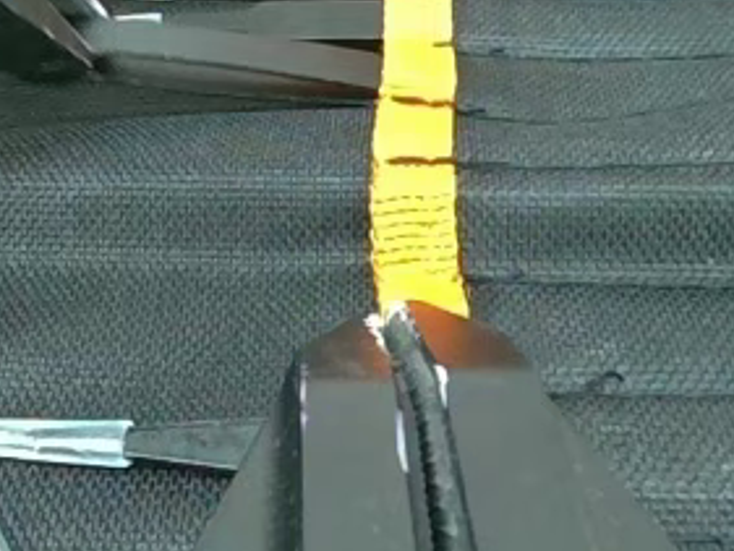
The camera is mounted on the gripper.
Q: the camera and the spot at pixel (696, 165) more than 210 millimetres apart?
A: No
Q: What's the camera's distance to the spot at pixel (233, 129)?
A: Maybe 134 millimetres.
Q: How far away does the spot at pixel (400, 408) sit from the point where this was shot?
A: 79 millimetres or so.
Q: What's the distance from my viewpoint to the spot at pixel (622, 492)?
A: Depth: 72 millimetres.
